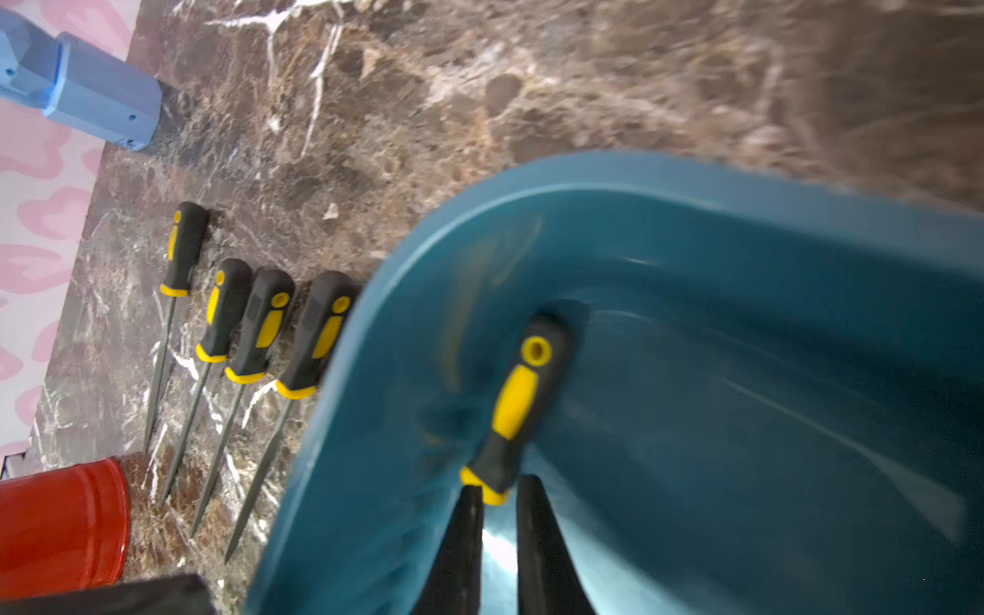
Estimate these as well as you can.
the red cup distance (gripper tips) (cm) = 33.9
